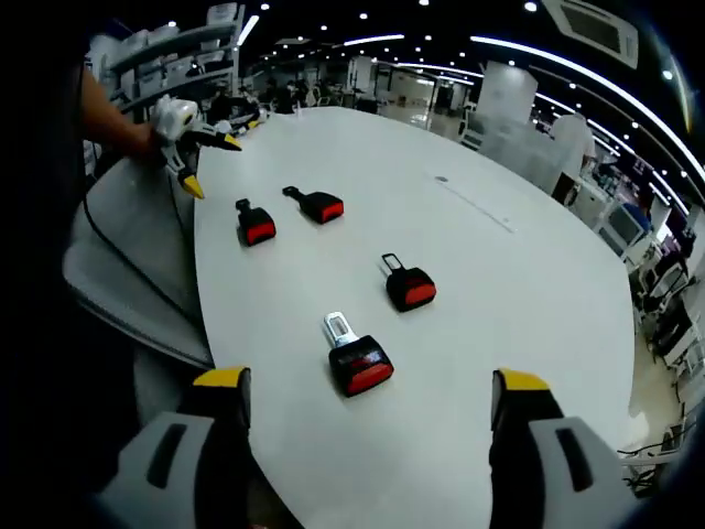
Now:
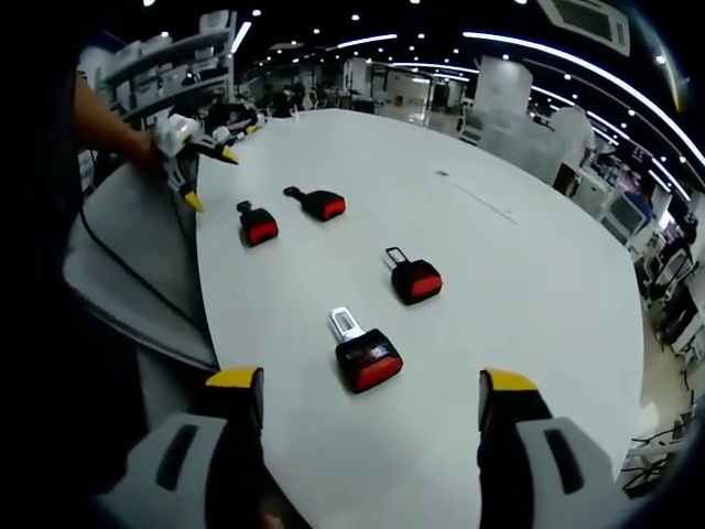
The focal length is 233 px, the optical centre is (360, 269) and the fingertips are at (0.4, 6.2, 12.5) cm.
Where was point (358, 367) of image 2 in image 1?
[351, 372]
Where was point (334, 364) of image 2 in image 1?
[327, 368]
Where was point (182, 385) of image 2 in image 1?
[177, 384]
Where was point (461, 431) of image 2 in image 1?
[452, 436]
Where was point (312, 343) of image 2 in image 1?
[305, 346]
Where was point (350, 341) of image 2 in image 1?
[344, 346]
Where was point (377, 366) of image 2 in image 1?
[369, 372]
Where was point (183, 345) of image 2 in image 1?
[180, 343]
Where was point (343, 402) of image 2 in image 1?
[334, 405]
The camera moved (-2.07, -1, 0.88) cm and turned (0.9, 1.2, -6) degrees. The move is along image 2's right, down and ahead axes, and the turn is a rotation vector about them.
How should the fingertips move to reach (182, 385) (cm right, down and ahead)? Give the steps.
In image 1: (177, 384)
Lens distortion: too large to triangulate
Depth by eye ≈ 16.2 cm
Right of the camera ≈ -18.0 cm
Down from the camera ≈ 11.8 cm
From the fingertips = (right, down, depth) - fingertips = (-18.0, 11.8, 16.2) - (0.4, 6.2, 12.5) = (-18.4, 5.6, 3.7) cm
Would closing now pinch that exact spot? no
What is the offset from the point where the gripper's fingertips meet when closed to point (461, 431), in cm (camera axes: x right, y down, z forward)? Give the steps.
In image 1: (452, 436)
Lens distortion: too large to triangulate
Depth by eye ≈ 16.3 cm
Right of the camera ≈ 9.4 cm
Down from the camera ≈ 15.1 cm
From the fingertips = (right, down, depth) - fingertips = (9.4, 15.1, 16.3) - (0.4, 6.2, 12.5) = (9.0, 8.9, 3.8) cm
Would closing now pinch that exact spot? no
